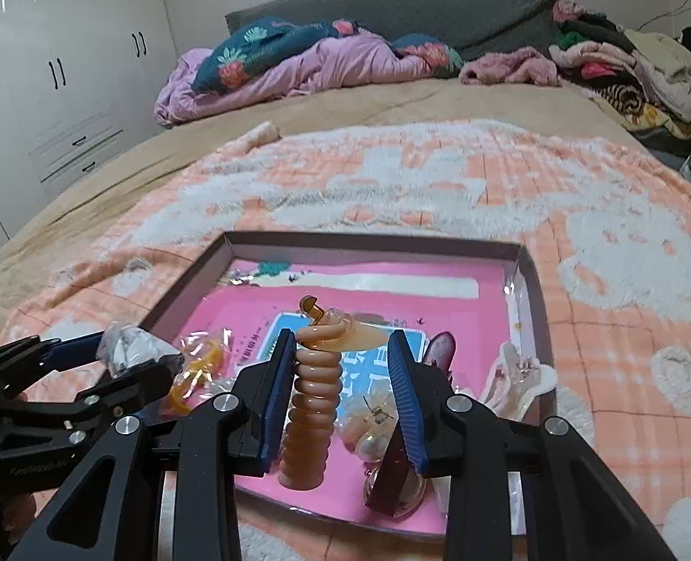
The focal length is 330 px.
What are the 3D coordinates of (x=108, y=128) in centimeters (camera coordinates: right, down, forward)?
(-173.6, -107.9, 178.4)

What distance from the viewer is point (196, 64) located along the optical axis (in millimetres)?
1325

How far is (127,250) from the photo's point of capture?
38.3cm

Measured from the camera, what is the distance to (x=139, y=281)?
1.183 feet

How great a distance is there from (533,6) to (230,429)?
82.41 inches

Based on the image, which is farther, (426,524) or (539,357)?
(539,357)

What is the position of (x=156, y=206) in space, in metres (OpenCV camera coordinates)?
(-0.361, -0.136, 0.550)

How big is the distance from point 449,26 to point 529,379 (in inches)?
76.75

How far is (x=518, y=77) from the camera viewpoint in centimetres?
100.2

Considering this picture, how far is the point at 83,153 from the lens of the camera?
5.414ft

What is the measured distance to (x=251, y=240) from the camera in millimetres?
343

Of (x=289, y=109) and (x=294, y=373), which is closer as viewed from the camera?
(x=294, y=373)

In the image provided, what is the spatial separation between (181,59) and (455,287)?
191.9 centimetres

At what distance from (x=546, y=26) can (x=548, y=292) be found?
188.0cm

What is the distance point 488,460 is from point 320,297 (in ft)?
0.798

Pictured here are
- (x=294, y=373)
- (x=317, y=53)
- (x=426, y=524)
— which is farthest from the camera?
(x=317, y=53)

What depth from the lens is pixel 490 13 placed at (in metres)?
1.247

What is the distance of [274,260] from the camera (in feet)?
1.134

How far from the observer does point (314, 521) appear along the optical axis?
0.156m

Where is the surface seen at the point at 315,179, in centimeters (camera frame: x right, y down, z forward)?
(-4.6, -15.7, 50.1)

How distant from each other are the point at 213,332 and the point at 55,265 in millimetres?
497

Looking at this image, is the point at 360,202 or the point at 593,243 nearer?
the point at 593,243

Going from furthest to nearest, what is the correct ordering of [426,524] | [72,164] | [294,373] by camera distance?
1. [72,164]
2. [426,524]
3. [294,373]
